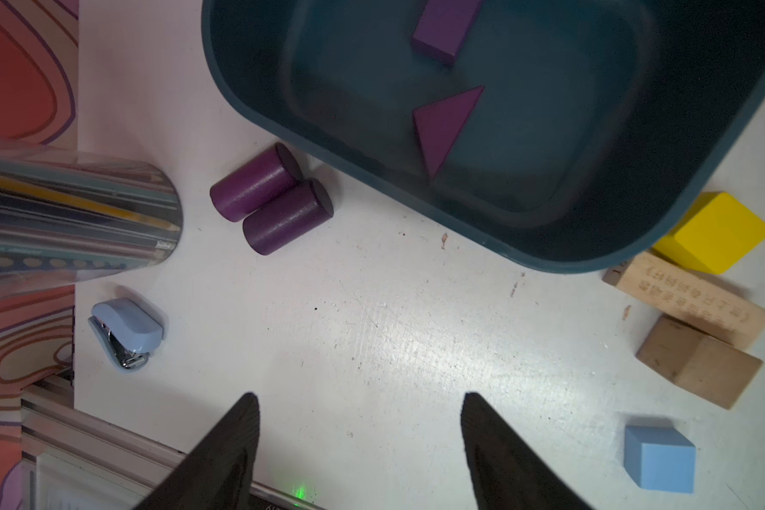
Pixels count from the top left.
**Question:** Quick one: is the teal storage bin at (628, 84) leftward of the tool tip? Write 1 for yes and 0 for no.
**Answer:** 0

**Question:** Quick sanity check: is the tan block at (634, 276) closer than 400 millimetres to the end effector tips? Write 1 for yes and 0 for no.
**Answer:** 1

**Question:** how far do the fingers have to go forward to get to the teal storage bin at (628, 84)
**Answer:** 12.8 centimetres

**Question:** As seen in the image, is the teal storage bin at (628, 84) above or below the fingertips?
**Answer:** Above

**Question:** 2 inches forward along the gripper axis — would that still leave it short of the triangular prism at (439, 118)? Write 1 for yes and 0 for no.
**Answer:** 1

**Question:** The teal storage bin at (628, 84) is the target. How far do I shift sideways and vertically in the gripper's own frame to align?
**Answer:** 15.8 centimetres to the right / 9.2 centimetres up

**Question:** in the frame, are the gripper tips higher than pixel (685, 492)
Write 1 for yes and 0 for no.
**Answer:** 1

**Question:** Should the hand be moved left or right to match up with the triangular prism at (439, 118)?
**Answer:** Right

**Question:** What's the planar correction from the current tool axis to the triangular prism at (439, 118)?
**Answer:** 4.5 centimetres to the right / 7.5 centimetres up

